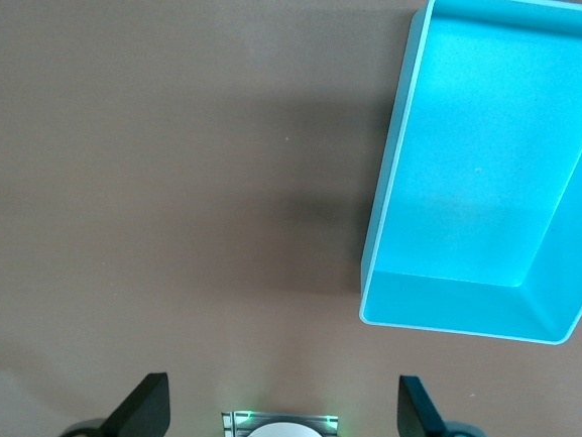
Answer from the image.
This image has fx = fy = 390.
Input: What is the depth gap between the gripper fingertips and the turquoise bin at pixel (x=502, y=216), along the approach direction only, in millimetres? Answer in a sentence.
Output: To be level with the turquoise bin at pixel (x=502, y=216), the gripper must still advance 318 mm.
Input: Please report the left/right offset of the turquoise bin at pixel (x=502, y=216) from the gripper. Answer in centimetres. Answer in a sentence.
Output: Measured left/right from the fingertips, the turquoise bin at pixel (x=502, y=216) sits 24.6 cm right.
